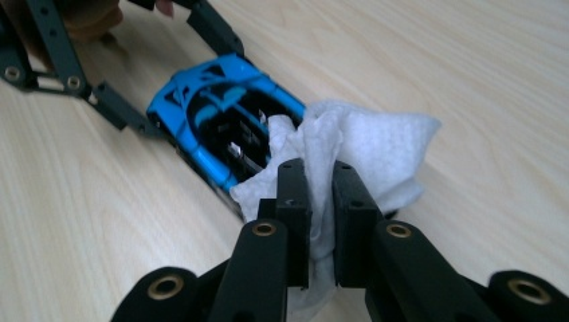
From the lens, the bunched white wet wipe @ (x=363, y=146) is about 9.5cm away.
The distance from the camera to the point at (x=113, y=145) is 17.8cm.
When the point at (x=244, y=132) and the point at (x=392, y=39) are compared by camera distance, the farther is the point at (x=392, y=39).
The estimated depth of the point at (x=195, y=93) from the camera is 16.4cm.
The z-distance from the camera to the point at (x=238, y=305) is 4.7cm.
